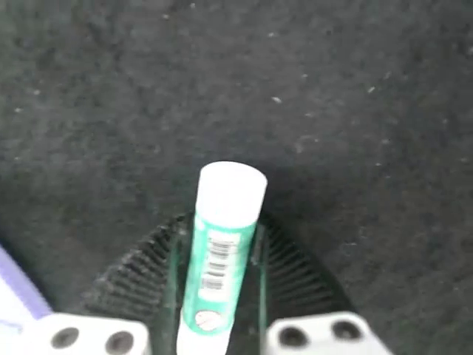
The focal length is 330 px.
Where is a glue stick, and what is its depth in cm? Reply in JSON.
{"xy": [232, 188], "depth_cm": 10.8}
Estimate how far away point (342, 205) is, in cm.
11.8
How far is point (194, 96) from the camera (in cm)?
10.3
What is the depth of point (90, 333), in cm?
7.5
